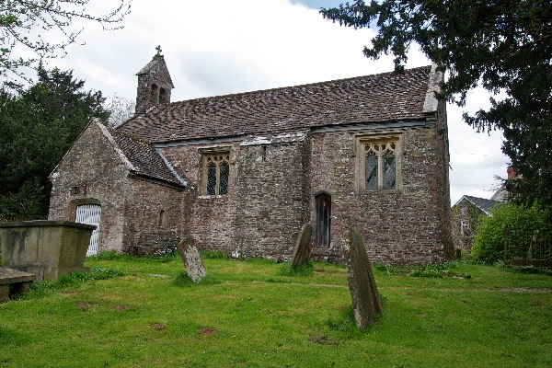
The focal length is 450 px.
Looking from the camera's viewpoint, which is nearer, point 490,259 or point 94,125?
point 94,125

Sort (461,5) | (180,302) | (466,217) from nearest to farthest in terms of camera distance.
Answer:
1. (461,5)
2. (180,302)
3. (466,217)

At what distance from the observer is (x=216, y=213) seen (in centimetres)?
1931

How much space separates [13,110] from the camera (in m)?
26.4

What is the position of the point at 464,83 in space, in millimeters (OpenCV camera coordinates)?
(3578, -1916, 8617)

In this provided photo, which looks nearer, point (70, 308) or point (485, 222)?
point (70, 308)

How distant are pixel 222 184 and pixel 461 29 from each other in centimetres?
1368

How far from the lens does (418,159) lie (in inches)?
641

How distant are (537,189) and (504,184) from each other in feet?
9.53

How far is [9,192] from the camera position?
23.2 meters

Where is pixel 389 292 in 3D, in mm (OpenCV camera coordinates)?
(2476, 2356, 9875)

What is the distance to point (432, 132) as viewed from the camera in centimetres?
1620

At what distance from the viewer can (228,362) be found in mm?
5344

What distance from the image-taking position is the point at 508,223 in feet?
72.0

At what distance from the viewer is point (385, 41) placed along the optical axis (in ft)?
29.0

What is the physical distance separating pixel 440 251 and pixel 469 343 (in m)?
9.33

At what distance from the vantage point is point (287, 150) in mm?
17531

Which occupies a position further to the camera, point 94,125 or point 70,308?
point 94,125

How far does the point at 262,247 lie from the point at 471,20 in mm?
11601

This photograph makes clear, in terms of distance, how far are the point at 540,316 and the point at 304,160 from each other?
34.8 ft

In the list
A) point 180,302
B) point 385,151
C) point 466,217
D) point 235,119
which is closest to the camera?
point 180,302

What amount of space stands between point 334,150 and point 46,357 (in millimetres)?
13669

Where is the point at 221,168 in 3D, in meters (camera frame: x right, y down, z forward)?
(-2.42, -0.67, 20.05)
